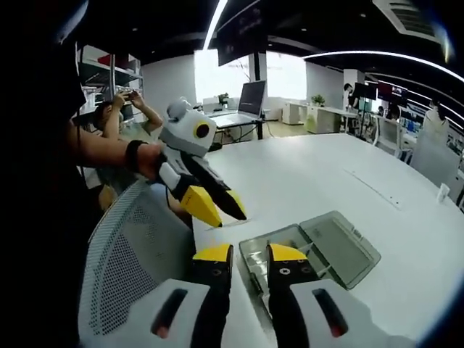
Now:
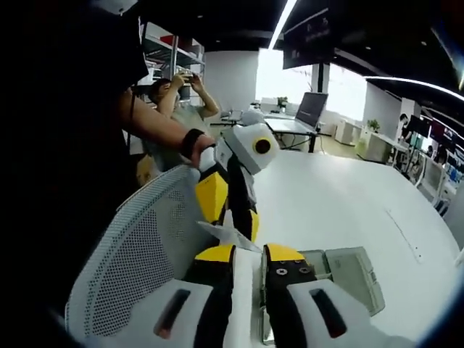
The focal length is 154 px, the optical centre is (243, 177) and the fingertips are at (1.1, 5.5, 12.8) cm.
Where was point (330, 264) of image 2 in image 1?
[309, 235]
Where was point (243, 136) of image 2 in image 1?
[180, 131]
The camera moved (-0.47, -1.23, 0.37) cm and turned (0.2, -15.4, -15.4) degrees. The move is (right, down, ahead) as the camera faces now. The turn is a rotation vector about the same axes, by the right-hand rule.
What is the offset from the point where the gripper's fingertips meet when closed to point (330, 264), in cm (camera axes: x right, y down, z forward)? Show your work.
Same point in image 1: (309, 235)
Lens distortion: too large to triangulate
Depth: about 20.5 cm
Right of the camera: about 15.2 cm
Down from the camera: about 15.3 cm
Offset = (right, down, depth) - fingertips = (15.2, 15.3, 20.5) - (1.1, 5.5, 12.8) = (14.1, 9.8, 7.7) cm
Between the fingers? no
